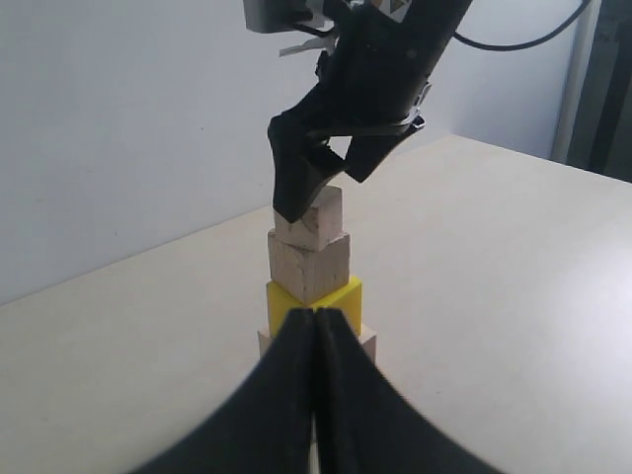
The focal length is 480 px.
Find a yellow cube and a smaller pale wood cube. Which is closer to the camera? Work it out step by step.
Yellow cube: at (346, 298), depth ≈ 40.6 cm
Smaller pale wood cube: at (319, 227), depth ≈ 36.5 cm
Comparison: 36.5 < 40.6
Closer to the camera: smaller pale wood cube
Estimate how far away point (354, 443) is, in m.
0.065
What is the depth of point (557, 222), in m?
0.774
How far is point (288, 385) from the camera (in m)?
0.081
